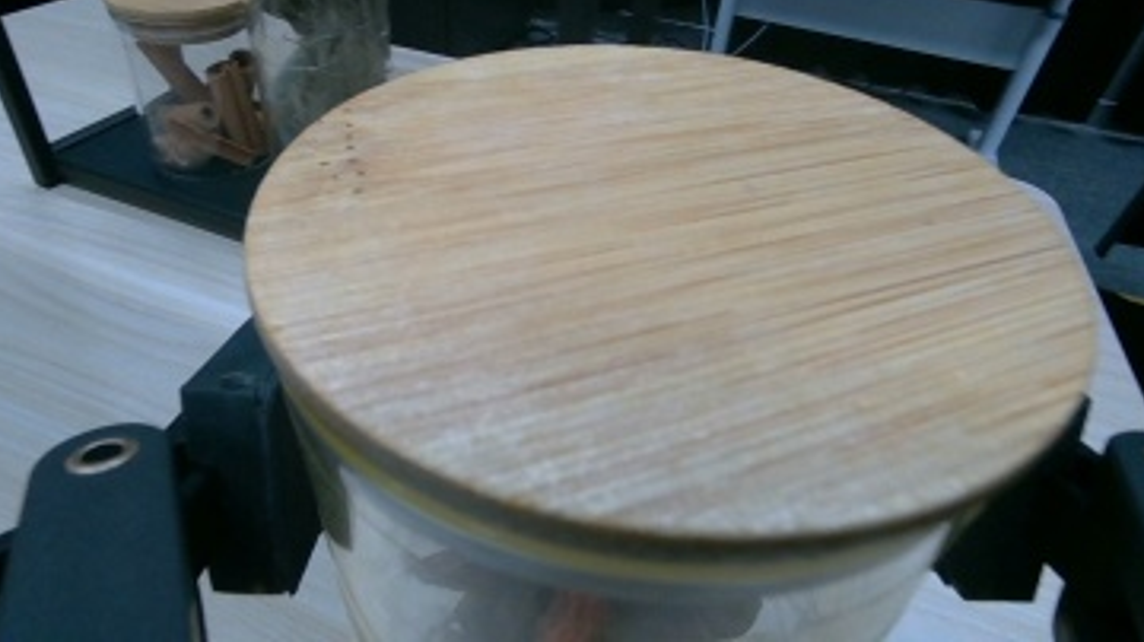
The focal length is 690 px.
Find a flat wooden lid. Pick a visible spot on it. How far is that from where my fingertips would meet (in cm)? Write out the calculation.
Where the fingertips would meet: at (587, 313), depth ≈ 11.2 cm
Flat wooden lid: at (672, 287), depth ≈ 6.5 cm
Forward = object depth - fingertip depth = 6.5 - 11.2 = -4.7 cm
Right of the fingertips ≈ 0.4 cm
Down from the fingertips ≈ -0.6 cm
Straight-line distance = √(forward² + right² + down²) = √((-4.7)² + 0.4² + (-0.6)²) = 4.8 cm
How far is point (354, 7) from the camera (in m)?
0.30
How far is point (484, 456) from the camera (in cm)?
5.1
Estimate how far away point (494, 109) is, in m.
0.09
